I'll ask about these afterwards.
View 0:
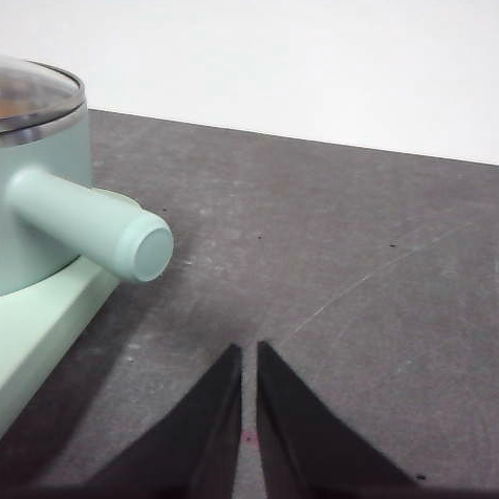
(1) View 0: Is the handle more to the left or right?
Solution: Left
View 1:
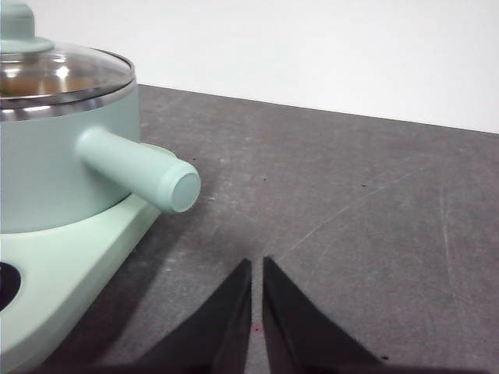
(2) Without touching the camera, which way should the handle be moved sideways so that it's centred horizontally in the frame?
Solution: Right
